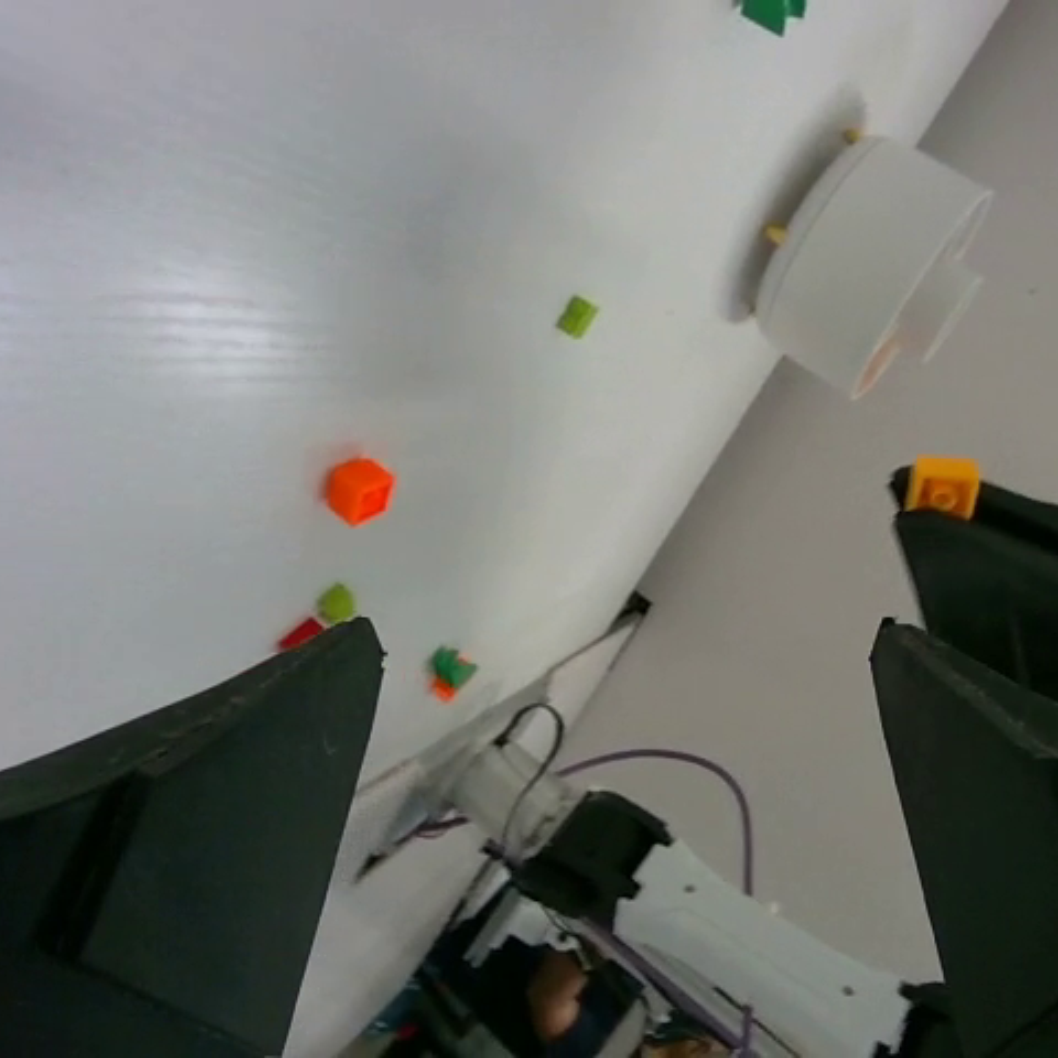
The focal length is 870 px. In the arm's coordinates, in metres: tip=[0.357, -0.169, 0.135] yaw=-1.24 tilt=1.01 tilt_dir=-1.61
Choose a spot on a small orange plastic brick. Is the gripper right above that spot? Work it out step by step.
Small orange plastic brick: pixel (944, 486)
Going straight down, the gripper lands at: (111, 301)
Gap right in the picture ≈ 0.098 m
Gap up in the picture ≈ -0.070 m
Picture right, in the arm's axes = (cos(yaw), sin(yaw)) = (cos(-1.24), sin(-1.24)) = (0.325, -0.946)
Picture up, in the arm's axes = (-sin(yaw), cos(yaw)) = (0.946, 0.325)
Move = gap right × picture right + gap up × picture up = 0.098 × (0.325, -0.946) + (-0.070) × (0.946, 0.325) = (-0.034, -0.115) m
Goal = tip + move = (0.357, -0.169) + (-0.034, -0.115) = (0.323, -0.284) m
Distance to move = √((-0.034)² + (-0.115)²) = 0.120 m
Lined up (within 0.02 m)? 0.120 ≥ 0.02, so no
